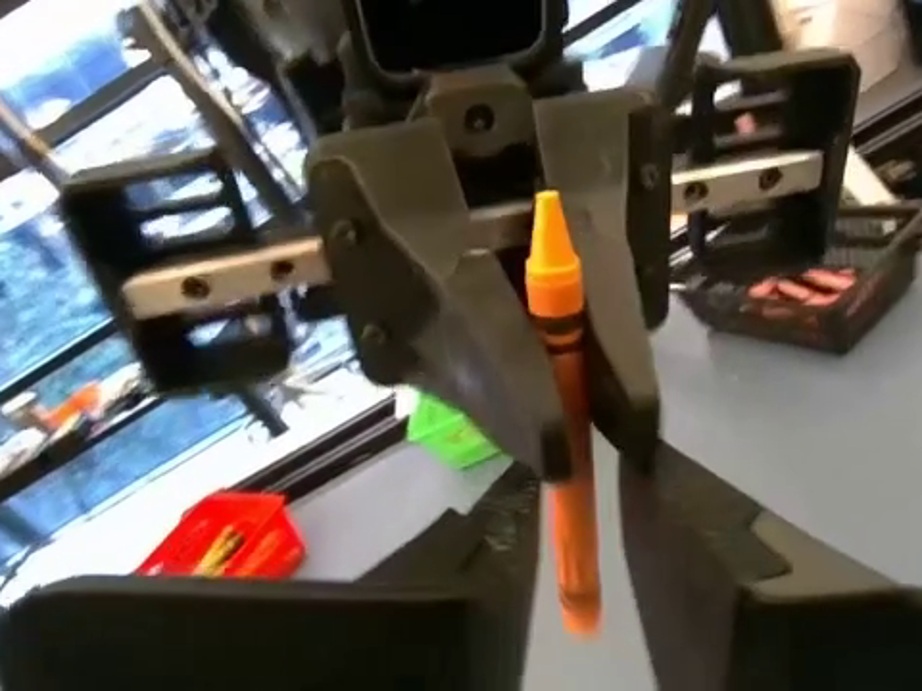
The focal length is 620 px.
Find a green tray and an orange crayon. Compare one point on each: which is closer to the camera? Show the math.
Green tray: at (444, 430), depth: about 49.6 cm
Orange crayon: at (554, 267), depth: about 9.1 cm
Comparison: 9.1 < 49.6
Answer: orange crayon
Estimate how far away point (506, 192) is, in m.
0.152
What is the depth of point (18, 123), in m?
2.638
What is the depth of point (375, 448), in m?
0.630
